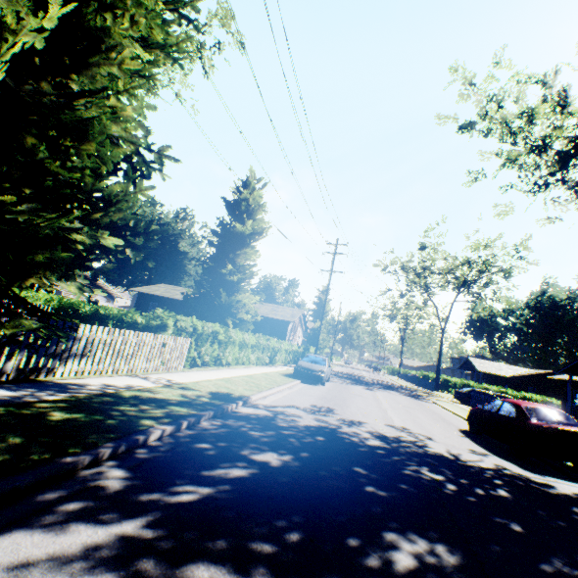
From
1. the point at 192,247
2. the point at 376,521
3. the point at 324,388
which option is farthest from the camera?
the point at 192,247

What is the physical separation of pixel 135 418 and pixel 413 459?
561 cm

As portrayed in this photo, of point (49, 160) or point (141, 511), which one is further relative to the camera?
point (49, 160)

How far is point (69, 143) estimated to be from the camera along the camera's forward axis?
4.79 meters

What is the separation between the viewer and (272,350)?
25.2m

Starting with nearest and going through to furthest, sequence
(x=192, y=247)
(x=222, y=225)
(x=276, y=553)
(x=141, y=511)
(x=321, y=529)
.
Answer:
(x=276, y=553) → (x=141, y=511) → (x=321, y=529) → (x=222, y=225) → (x=192, y=247)

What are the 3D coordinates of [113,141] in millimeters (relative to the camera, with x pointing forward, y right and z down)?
(6254, -3474, -2914)

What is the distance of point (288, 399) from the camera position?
11216 mm

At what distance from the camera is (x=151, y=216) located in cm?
5176

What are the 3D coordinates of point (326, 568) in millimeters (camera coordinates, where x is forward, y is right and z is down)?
(2757, 330, 2440)

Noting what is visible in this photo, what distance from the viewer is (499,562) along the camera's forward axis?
3386 millimetres

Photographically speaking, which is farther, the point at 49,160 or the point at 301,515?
the point at 49,160

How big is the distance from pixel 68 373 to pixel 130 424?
139 inches

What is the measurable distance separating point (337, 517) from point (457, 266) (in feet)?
143

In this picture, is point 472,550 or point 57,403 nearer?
point 472,550

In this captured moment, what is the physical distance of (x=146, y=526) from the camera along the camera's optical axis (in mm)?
2856

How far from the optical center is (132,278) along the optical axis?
58764mm

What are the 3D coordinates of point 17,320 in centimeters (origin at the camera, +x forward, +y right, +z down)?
(474, -401, 47)

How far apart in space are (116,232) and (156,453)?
13.5 ft

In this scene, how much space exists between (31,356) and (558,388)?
65.6 metres

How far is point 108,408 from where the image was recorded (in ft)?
18.4

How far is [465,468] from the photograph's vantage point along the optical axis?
22.4ft

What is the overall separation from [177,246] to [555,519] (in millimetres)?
56658
